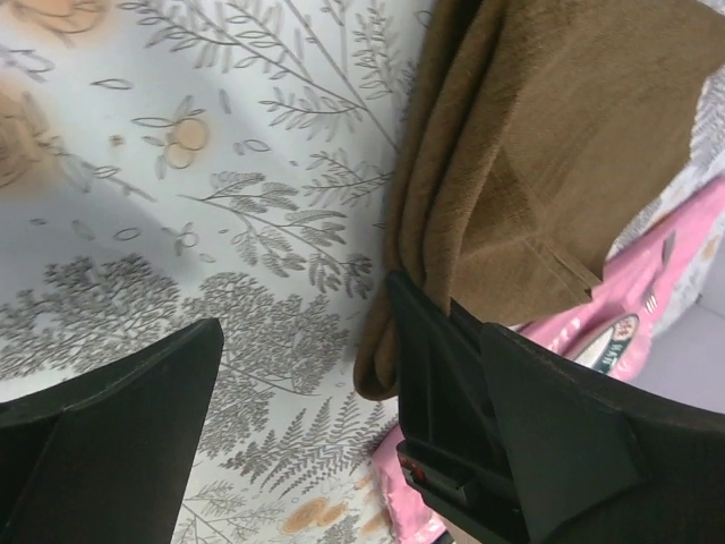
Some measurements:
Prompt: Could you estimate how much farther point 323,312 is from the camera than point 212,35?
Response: Just about 9.4 centimetres.

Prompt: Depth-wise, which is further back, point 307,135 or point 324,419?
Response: Point 324,419 is the more distant one.

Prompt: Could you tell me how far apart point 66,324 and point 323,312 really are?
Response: I get 10.7 centimetres.

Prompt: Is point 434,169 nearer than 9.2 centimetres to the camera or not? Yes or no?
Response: no

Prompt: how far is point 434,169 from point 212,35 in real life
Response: Roughly 9.0 centimetres.

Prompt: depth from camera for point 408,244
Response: Looks like 19.2 centimetres.

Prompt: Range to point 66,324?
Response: It's about 14.4 centimetres away.

